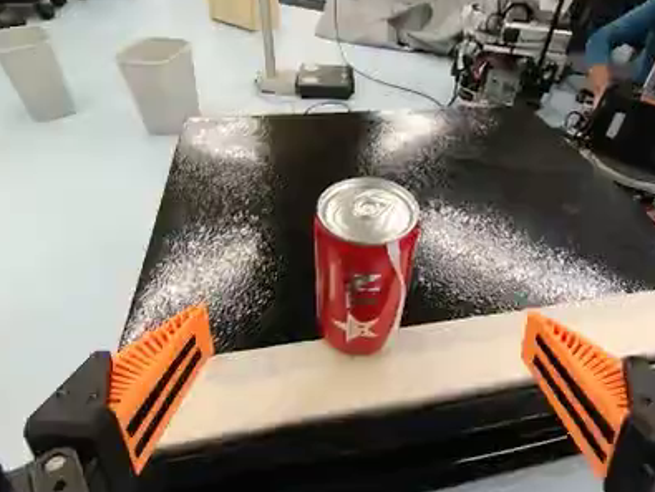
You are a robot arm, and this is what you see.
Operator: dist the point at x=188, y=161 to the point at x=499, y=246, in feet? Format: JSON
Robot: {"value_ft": 1.1}
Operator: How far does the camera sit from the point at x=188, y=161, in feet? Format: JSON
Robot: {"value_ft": 1.5}
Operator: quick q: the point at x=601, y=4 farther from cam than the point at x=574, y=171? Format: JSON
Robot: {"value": true}
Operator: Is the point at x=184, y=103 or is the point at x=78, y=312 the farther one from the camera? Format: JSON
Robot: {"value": "point at x=184, y=103"}
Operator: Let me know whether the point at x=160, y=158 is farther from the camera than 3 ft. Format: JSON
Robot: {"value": true}
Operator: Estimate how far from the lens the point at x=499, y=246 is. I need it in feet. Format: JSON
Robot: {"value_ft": 1.1}
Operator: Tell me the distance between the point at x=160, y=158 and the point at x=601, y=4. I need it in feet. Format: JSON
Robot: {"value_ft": 8.8}
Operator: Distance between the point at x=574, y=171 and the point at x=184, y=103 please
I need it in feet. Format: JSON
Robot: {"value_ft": 6.4}
